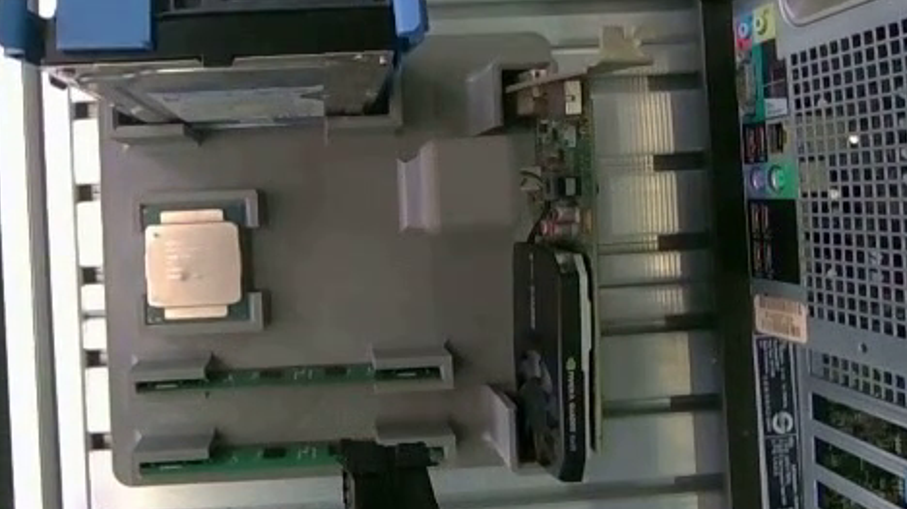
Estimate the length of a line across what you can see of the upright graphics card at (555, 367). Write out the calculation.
Actual span ≈ 9.2 cm
Edges: (555, 246), (555, 477)
Span in pixels = 477 − 246 = 231 px
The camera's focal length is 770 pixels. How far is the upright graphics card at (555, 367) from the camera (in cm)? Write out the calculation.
Distance = focal length × actual span ÷ span in pixels = 770 × 9.2 ÷ 231 = 30.7 cm
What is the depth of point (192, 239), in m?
0.347
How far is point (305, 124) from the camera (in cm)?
36.2
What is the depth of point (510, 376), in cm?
36.0
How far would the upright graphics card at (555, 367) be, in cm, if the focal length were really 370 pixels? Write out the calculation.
Distance = focal length × actual span ÷ span in pixels = 370 × 9.2 ÷ 231 = 14.7 cm
